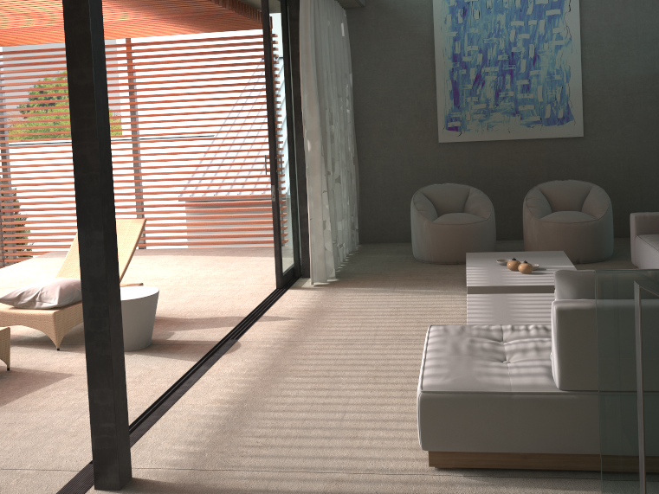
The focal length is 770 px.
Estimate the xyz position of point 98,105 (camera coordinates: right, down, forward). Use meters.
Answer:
(-1.00, -0.61, 3.27)

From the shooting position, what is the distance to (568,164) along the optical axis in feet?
29.8

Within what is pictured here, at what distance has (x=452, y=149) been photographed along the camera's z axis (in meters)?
9.30

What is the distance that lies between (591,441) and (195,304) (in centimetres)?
433

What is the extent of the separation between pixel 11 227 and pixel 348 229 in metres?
4.88

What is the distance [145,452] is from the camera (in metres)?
3.90

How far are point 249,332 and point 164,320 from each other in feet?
3.17

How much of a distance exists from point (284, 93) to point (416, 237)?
2110 mm

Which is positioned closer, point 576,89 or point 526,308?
point 526,308

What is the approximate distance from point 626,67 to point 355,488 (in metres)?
7.08

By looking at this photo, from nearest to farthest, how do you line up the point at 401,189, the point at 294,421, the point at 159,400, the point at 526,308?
the point at 294,421 < the point at 159,400 < the point at 526,308 < the point at 401,189

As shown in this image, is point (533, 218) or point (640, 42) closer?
point (533, 218)

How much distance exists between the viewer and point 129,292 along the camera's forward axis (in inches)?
227

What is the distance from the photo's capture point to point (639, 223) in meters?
6.94

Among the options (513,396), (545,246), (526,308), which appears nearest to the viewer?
(513,396)

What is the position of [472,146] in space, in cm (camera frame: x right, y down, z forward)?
(175, -122, 925)

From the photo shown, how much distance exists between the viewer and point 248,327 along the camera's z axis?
6096 millimetres

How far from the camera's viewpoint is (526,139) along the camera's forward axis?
913 centimetres

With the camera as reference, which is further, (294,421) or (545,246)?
(545,246)

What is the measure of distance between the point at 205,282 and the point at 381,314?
7.88ft

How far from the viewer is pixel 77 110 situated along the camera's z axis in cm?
326

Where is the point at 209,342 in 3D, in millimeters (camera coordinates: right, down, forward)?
(-881, 694, 5799)

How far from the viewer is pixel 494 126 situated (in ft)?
30.0
